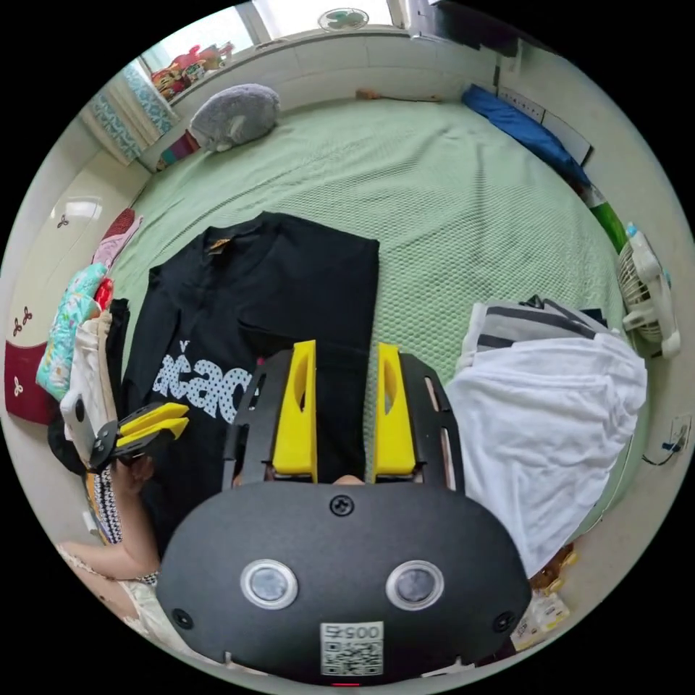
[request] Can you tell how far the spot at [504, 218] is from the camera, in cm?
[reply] 22cm
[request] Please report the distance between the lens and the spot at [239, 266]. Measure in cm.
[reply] 26cm
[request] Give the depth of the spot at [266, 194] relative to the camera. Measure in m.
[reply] 0.32m
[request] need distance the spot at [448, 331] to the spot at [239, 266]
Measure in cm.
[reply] 30cm
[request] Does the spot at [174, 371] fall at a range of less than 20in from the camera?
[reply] yes
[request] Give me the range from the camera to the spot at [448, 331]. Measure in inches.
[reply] 8in
